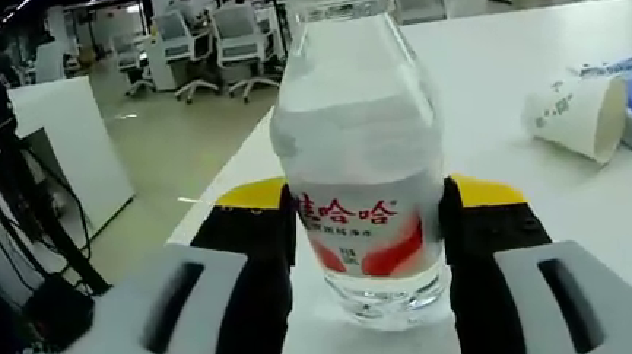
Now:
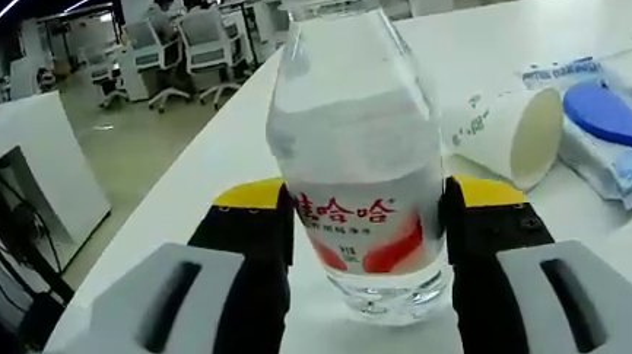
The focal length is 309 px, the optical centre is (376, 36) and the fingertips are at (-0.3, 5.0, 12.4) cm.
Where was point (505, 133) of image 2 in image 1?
[589, 113]
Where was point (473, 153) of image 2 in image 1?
[556, 133]
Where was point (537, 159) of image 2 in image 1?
[610, 138]
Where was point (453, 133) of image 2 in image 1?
[537, 116]
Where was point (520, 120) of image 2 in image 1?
[602, 101]
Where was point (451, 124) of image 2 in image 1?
[537, 107]
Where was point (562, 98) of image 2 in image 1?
[625, 88]
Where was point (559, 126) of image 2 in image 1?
[624, 112]
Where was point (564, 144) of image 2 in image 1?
[627, 128]
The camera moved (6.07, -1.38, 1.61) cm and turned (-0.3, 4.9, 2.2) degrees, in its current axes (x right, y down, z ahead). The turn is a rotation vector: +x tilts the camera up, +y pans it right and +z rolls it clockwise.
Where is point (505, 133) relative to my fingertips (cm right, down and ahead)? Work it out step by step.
Same point in image 1: (589, 113)
Lens distortion: too large to triangulate
Depth ≈ 18.3 cm
Right of the camera ≈ 8.4 cm
Down from the camera ≈ 6.3 cm
From the fingertips = (right, down, depth) - fingertips = (8.4, 6.3, 18.3) - (-0.3, 5.0, 12.4) = (8.7, 1.3, 5.9) cm
Between the fingers? no
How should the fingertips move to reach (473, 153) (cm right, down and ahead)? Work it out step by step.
Same point in image 1: (556, 133)
Lens distortion: too large to triangulate
Depth ≈ 20.9 cm
Right of the camera ≈ 7.2 cm
Down from the camera ≈ 8.7 cm
From the fingertips = (right, down, depth) - fingertips = (7.2, 8.7, 20.9) - (-0.3, 5.0, 12.4) = (7.5, 3.7, 8.5) cm
Between the fingers? no
